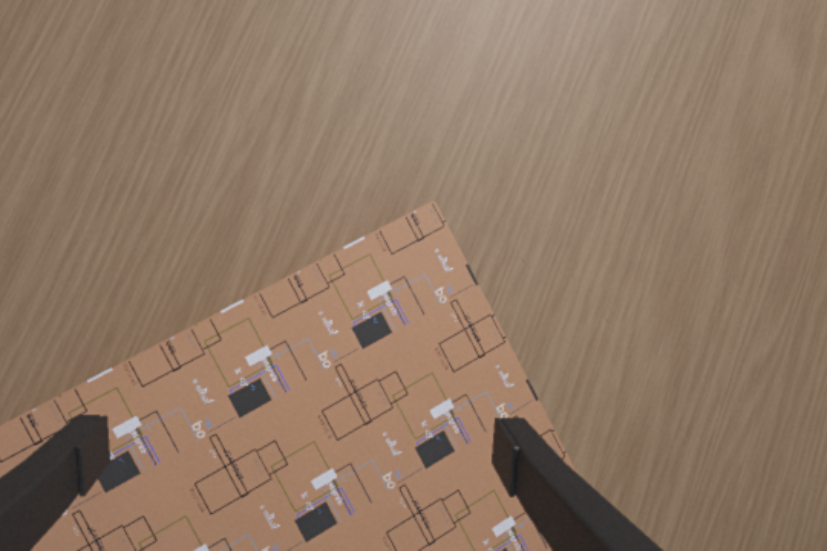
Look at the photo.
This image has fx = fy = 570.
required lateral move for the spot at column 650, row 271:
right
required lateral move for the spot at column 253, row 32:
left
end effector lateral offset to the book located at column 296, row 418 (cm; count left as positive):
0.7
Wrist image vertical direction from the gripper axis for the spot at column 302, row 530:
down
the book located at column 296, row 418 distance from viewpoint (cm):
23.9
TCP lateral offset to the spot at column 302, row 530 (cm; positive means left):
0.4
tool tip to the spot at column 253, row 32 along axis (cm):
13.5
